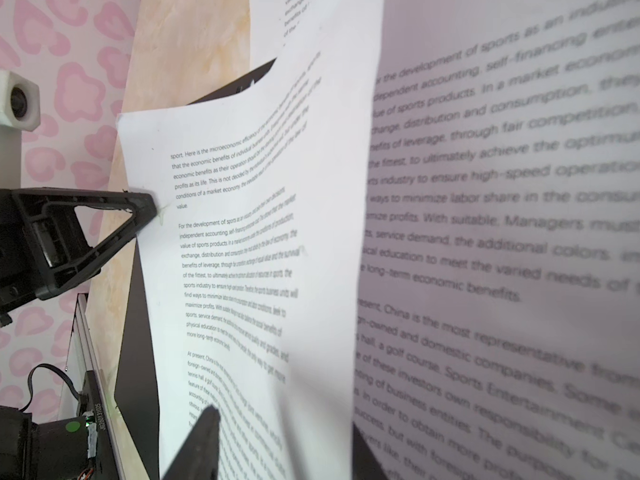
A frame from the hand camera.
(1) Tell which is farther away: the point at (x=422, y=398) or the point at (x=182, y=159).
Solution: point at (x=182, y=159)
(2) Depth to the point at (x=441, y=411), please. Measure in cm. Just the number.
Solution: 10.5
(3) how far the point at (x=154, y=455) from the point at (x=184, y=295)
Measure in cm. Just the number.
Solution: 13.7
(4) Determine whether the point at (x=79, y=453) or the point at (x=184, y=295) is closer to the camera.
Solution: point at (x=184, y=295)
(5) Which one is more distant from the lens: the point at (x=154, y=455) or the point at (x=24, y=40)?
Solution: point at (x=24, y=40)
(6) Between the point at (x=441, y=411) and the point at (x=24, y=40), how far is it? Measure in cm. Just the number.
Solution: 68.2
